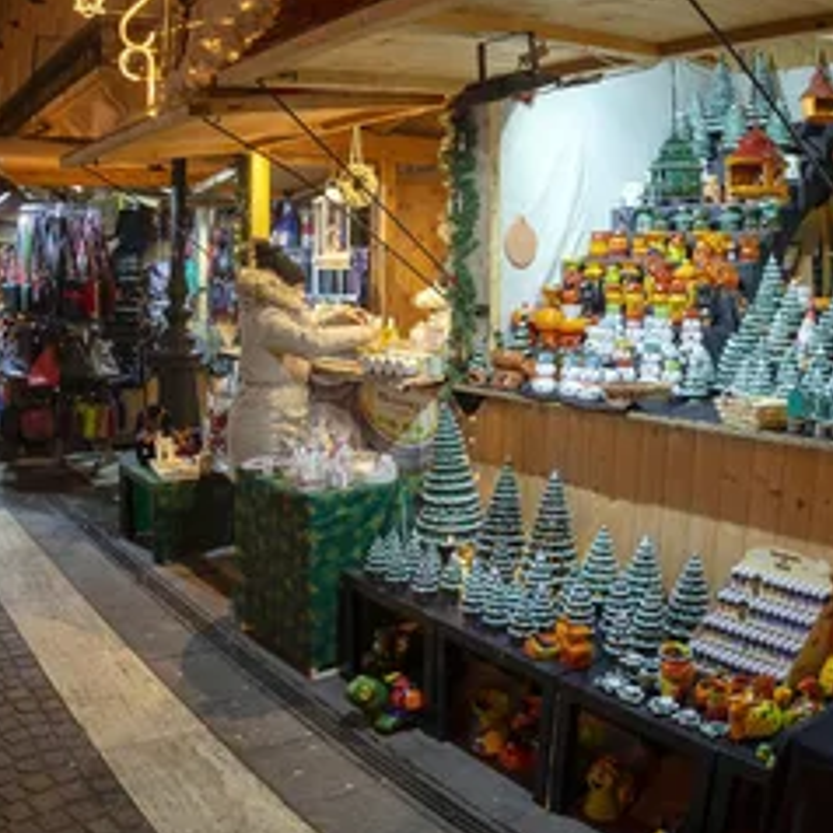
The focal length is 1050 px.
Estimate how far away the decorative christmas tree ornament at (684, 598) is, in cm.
459.4
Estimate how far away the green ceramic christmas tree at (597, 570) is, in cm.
488.3
